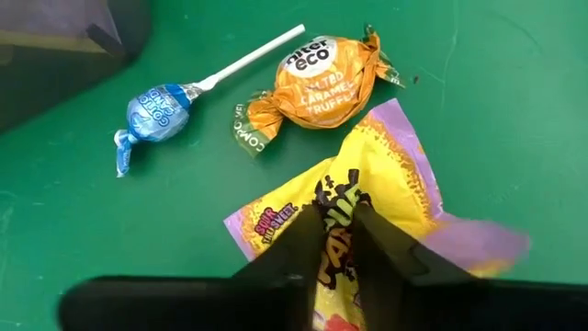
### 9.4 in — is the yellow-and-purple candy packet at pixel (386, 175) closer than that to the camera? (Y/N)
Y

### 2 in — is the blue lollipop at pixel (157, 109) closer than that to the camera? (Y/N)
N

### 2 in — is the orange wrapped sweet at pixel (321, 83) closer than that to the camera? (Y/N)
N

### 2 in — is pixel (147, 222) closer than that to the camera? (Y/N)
N

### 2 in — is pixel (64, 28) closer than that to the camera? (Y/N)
N

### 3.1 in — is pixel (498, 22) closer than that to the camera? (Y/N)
N

